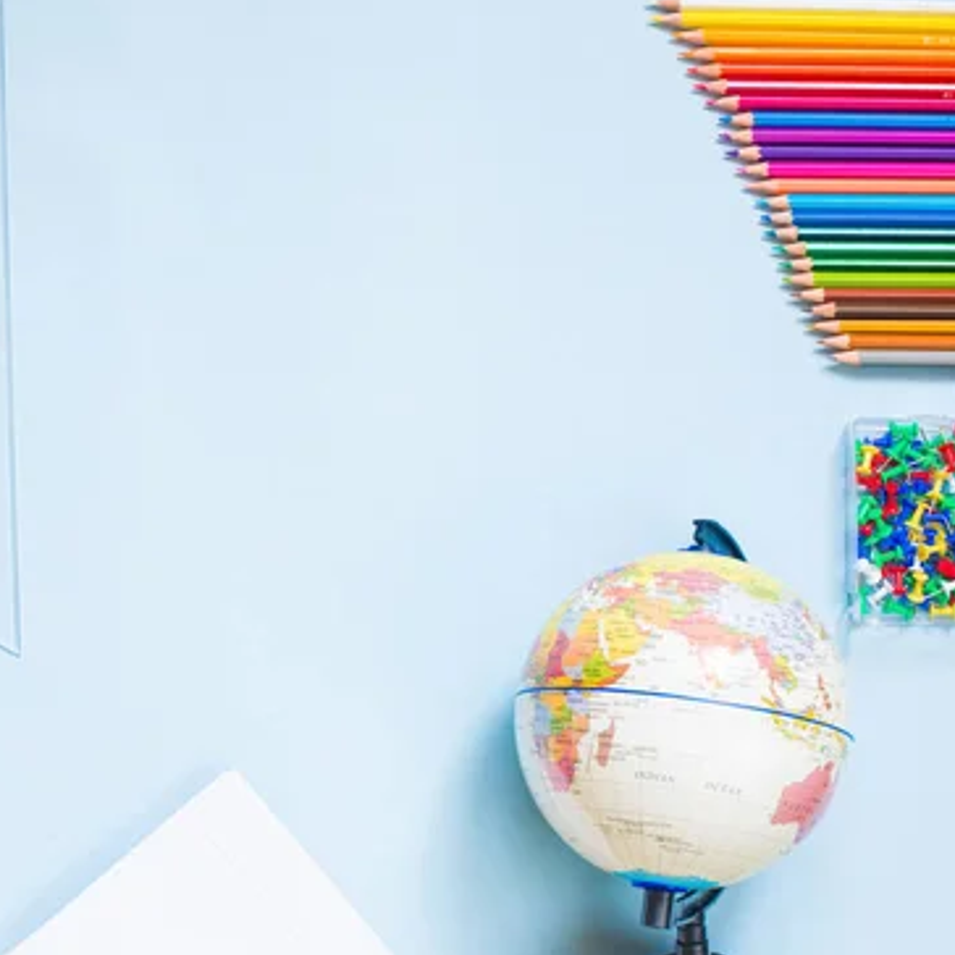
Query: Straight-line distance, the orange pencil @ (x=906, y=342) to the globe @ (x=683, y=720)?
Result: 237 millimetres
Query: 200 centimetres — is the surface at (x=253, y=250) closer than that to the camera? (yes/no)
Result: yes
